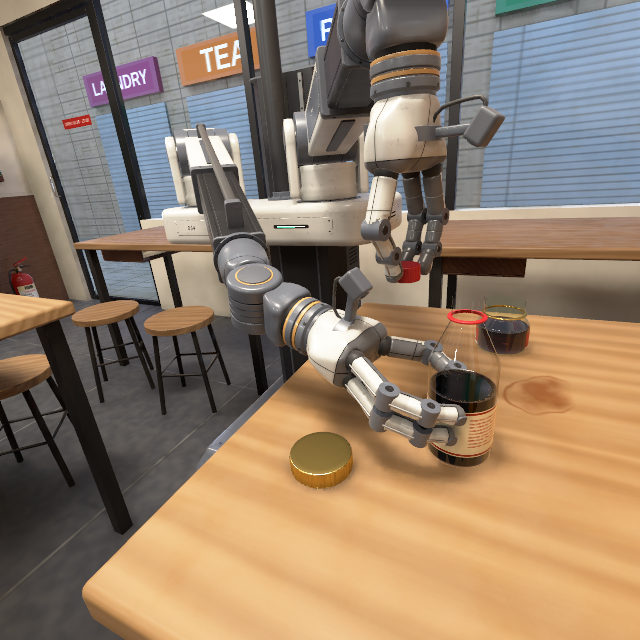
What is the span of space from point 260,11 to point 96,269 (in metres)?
1.658

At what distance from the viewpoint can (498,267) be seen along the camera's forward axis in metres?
1.256

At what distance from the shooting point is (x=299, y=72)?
91.4cm

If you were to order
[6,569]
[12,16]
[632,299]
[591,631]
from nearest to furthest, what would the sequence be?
[591,631], [6,569], [632,299], [12,16]

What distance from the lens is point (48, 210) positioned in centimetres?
337.8

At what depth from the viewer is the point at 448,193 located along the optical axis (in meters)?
1.948

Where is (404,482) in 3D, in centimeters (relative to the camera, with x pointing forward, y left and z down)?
(31.2, -7.1, 13.6)

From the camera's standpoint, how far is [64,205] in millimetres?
3312

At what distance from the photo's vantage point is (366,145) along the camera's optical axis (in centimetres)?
32.0

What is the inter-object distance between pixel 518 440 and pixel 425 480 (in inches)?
4.16

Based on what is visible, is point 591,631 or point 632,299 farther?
point 632,299

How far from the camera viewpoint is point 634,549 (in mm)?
246

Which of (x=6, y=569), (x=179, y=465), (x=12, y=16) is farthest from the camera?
(x=12, y=16)

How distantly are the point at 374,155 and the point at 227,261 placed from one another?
0.736ft

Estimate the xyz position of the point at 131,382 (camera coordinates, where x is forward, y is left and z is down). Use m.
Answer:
(2.045, 1.036, 0.344)

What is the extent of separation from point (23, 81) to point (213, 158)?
11.708ft

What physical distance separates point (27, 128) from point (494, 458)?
13.662 ft

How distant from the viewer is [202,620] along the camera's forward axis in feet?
0.741

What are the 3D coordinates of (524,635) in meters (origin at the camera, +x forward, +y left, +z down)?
(0.206, -0.113, 0.175)

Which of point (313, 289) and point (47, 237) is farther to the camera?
point (47, 237)

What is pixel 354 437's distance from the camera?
0.370m

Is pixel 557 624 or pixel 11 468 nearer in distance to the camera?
pixel 557 624

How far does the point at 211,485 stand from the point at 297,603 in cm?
12.9
